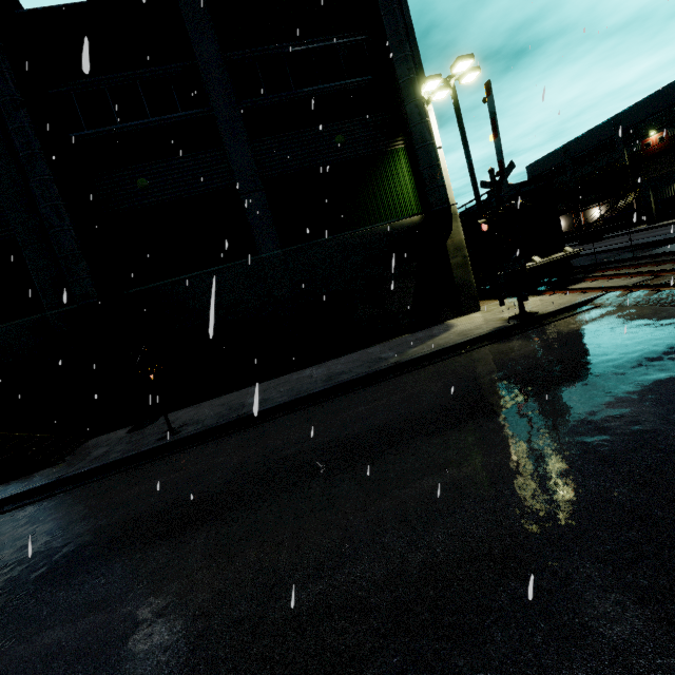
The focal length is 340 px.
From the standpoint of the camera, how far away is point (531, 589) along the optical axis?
2410 millimetres

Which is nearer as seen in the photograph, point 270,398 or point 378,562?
point 378,562

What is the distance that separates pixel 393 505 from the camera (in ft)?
14.8

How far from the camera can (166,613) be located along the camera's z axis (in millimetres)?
3848

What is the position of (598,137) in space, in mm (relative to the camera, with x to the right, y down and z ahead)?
(37391, -28629, 48344)

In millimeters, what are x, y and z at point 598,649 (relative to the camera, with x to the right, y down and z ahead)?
(1849, 2208, 2391)

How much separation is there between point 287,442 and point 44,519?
555cm

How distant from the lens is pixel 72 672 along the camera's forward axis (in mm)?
3449

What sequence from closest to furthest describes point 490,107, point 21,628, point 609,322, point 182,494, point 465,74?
1. point 21,628
2. point 182,494
3. point 609,322
4. point 490,107
5. point 465,74

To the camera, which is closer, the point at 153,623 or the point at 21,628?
the point at 153,623

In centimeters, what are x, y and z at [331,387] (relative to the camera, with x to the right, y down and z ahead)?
(-18, 152, 1027)

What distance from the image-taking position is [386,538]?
399cm

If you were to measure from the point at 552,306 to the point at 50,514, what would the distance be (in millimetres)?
15884

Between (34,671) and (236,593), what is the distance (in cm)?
220

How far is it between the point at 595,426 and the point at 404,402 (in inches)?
149

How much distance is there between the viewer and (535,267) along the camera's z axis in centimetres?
1498

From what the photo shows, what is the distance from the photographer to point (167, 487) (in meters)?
7.20

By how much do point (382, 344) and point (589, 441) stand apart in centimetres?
1016

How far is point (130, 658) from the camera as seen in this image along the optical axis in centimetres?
341

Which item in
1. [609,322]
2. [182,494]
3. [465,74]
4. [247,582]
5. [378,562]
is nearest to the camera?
[378,562]

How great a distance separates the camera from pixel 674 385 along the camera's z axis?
539cm

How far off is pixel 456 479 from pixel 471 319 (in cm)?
1084

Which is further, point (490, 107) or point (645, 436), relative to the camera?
point (490, 107)
